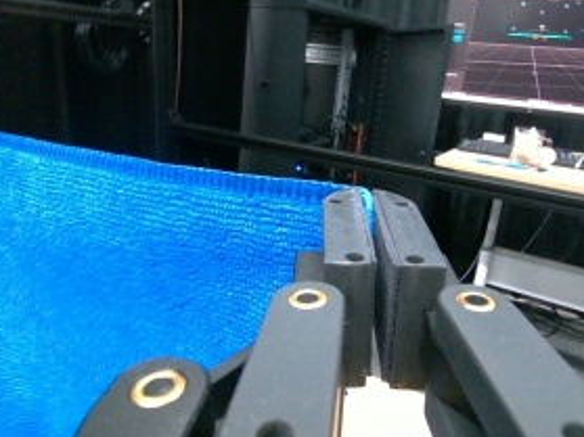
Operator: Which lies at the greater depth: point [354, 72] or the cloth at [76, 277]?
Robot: point [354, 72]
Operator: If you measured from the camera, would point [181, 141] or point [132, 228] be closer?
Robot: point [132, 228]
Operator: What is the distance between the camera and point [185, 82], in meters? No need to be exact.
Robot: 1.5
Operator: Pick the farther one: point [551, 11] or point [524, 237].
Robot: point [524, 237]
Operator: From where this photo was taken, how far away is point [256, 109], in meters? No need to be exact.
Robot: 1.6
